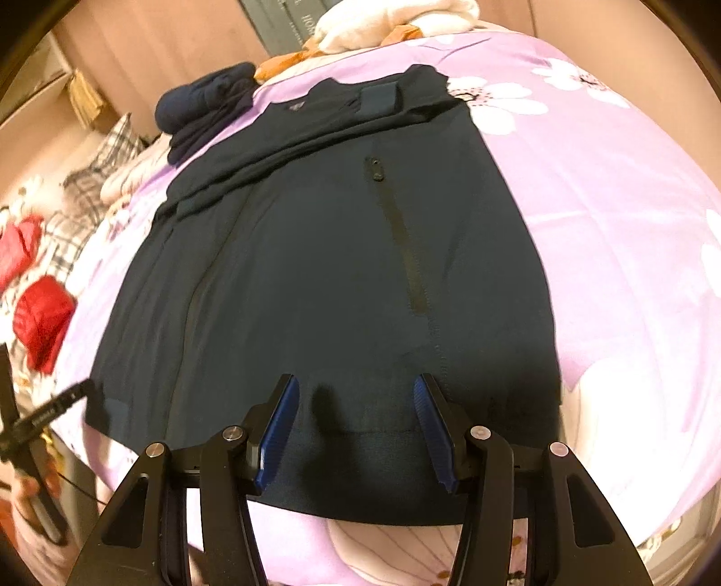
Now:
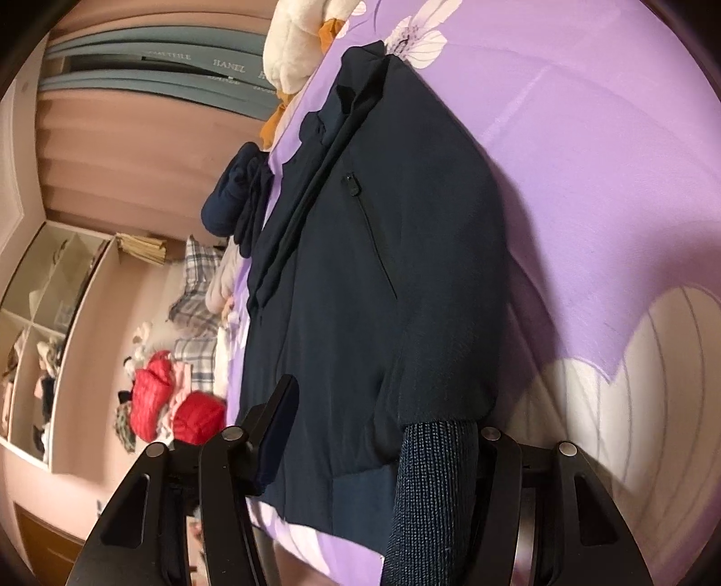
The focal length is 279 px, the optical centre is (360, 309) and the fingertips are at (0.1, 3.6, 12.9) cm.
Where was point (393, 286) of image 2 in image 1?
[410, 284]
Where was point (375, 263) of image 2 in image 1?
[389, 251]
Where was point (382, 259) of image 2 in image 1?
[401, 251]
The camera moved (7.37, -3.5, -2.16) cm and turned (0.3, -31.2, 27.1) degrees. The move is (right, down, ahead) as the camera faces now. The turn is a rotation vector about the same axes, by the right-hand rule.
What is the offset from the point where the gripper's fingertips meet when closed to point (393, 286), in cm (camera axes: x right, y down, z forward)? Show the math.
In image 1: (410, 284)
Lens distortion: small
Corrected for the turn = (410, 284) rotated by (-0.3, 31.2, -27.1) degrees = (573, 210)
Disparity in x = 573 − 393 = 180 px
Pixels from centre = 573 − 360 = 213 px
Depth = (focal length × move right − pixels from centre × move ahead) / disparity = (279 × 7.37 − 213 × (-2.16)) / 180 = (2056.23 − (-460.08)) / 180 = 2516.31 / 180 = 14.0 cm
Right of the camera = (x − centre x) × depth / focal length = (393 − 360) × 14.0 / 279 = 1.7 cm
Down from the camera = (y − centre y) × depth / focal length = (286 − 309) × 14.0 / 279 = -1.2 cm
From the fingertips = (right, down, depth) − fingertips = (1.7, -1.2, 14.0) − (0.1, 3.6, 12.9) = (1.6, -4.8, 1.1) cm
Between the fingers? no
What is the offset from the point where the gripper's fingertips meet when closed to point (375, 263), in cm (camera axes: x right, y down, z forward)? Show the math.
In image 1: (389, 251)
Lens distortion: small
Corrected for the turn = (389, 251) rotated by (-0.3, 31.2, -27.1) degrees = (523, 192)
Disparity in x = 523 − 375 = 148 px
Pixels from centre = 523 − 360 = 163 px
Depth = (focal length × move right − pixels from centre × move ahead) / disparity = (279 × 7.37 − 163 × (-2.16)) / 148 = (2056.23 − (-352.08)) / 148 = 2408.31 / 148 = 16.3 cm
Right of the camera = (x − centre x) × depth / focal length = (375 − 360) × 16.3 / 279 = 0.9 cm
Down from the camera = (y − centre y) × depth / focal length = (263 − 309) × 16.3 / 279 = -2.7 cm
From the fingertips = (right, down, depth) − fingertips = (0.9, -2.7, 16.3) − (0.1, 3.6, 12.9) = (0.8, -6.3, 3.4) cm
Between the fingers? no
